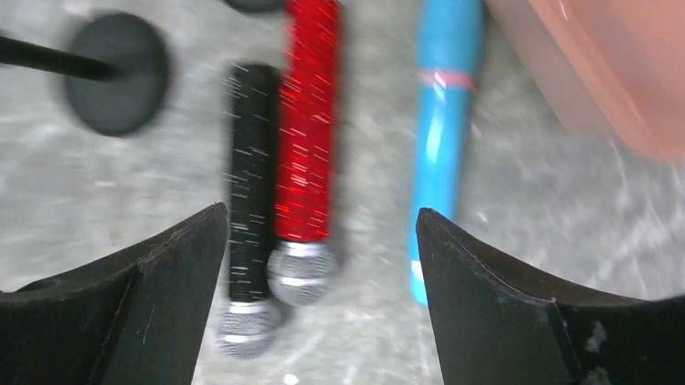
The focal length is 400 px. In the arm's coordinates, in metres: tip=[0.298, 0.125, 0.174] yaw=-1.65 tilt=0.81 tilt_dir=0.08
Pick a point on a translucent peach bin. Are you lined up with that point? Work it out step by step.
Translucent peach bin: pixel (602, 12)
Going straight down, the gripper lands at: (365, 171)
Gap right in the image ≈ 0.119 m
Gap up in the image ≈ 0.085 m
Image right, in the arm's axes = (cos(yaw), sin(yaw)) = (cos(-1.65), sin(-1.65)) = (-0.079, -0.997)
Image up, in the arm's axes = (-sin(yaw), cos(yaw)) = (0.997, -0.079)
Move = gap right × image right + gap up × image up = 0.119 × (-0.079, -0.997) + 0.085 × (0.997, -0.079) = (0.075, -0.125) m
Target = tip + move = (0.298, 0.125) + (0.075, -0.125) = (0.373, 0.000) m
Length of the move = √(0.075² + (-0.125)²) = 0.146 m
Lined up (within 0.02 m)? 0.146 ≥ 0.02, so no
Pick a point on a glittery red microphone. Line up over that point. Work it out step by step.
Glittery red microphone: pixel (303, 266)
Going straight down, the gripper lands at: (365, 171)
Gap right in the image ≈ -0.041 m
Gap up in the image ≈ -0.066 m
Image right, in the arm's axes = (cos(yaw), sin(yaw)) = (cos(-1.65), sin(-1.65)) = (-0.079, -0.997)
Image up, in the arm's axes = (-sin(yaw), cos(yaw)) = (0.997, -0.079)
Move = gap right × image right + gap up × image up = -0.041 × (-0.079, -0.997) + (-0.066) × (0.997, -0.079) = (-0.063, 0.046) m
Target = tip + move = (0.298, 0.125) + (-0.063, 0.046) = (0.235, 0.171) m
Length of the move = √((-0.063)² + 0.046²) = 0.078 m
Lined up before moving (within 0.02 m)? 0.078 ≥ 0.02, so no
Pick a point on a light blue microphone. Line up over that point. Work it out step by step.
Light blue microphone: pixel (452, 11)
Going straight down, the gripper lands at: (365, 171)
Gap right in the image ≈ 0.062 m
Gap up in the image ≈ 0.113 m
Image right, in the arm's axes = (cos(yaw), sin(yaw)) = (cos(-1.65), sin(-1.65)) = (-0.079, -0.997)
Image up, in the arm's axes = (-sin(yaw), cos(yaw)) = (0.997, -0.079)
Move = gap right × image right + gap up × image up = 0.062 × (-0.079, -0.997) + 0.113 × (0.997, -0.079) = (0.108, -0.071) m
Target = tip + move = (0.298, 0.125) + (0.108, -0.071) = (0.406, 0.054) m
Length of the move = √(0.108² + (-0.071)²) = 0.129 m
Lined up before moving (within 0.02 m)? 0.129 ≥ 0.02, so no
